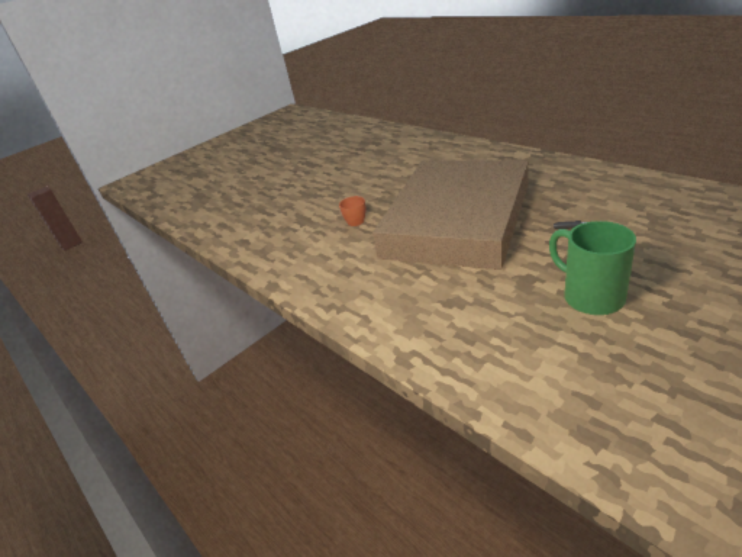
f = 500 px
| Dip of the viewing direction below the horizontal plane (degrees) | 36° |
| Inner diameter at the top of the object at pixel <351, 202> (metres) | 0.042 meters |
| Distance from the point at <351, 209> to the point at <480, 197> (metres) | 0.217 meters |
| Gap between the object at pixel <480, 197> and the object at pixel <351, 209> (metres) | 0.060 meters |
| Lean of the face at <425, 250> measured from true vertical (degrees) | 0° |
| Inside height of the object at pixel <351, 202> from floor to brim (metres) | 0.031 meters |
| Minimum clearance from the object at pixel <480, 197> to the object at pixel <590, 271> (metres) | 0.062 meters |
